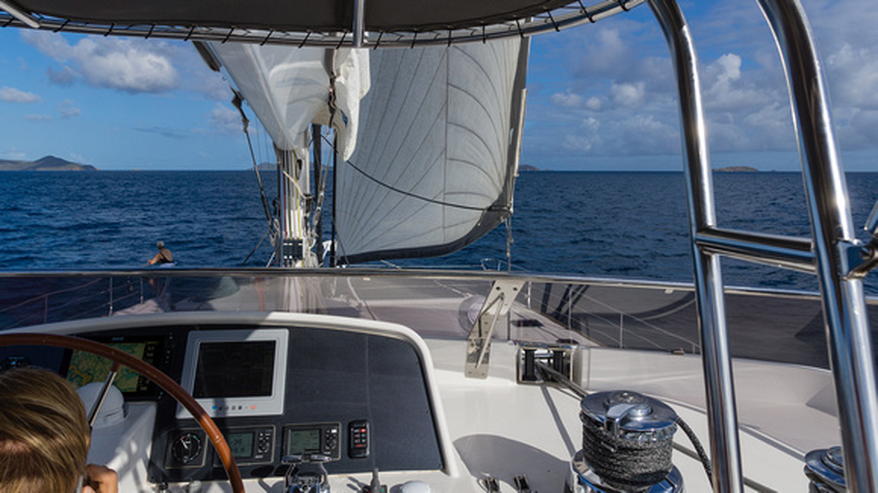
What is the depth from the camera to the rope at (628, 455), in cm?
114.7
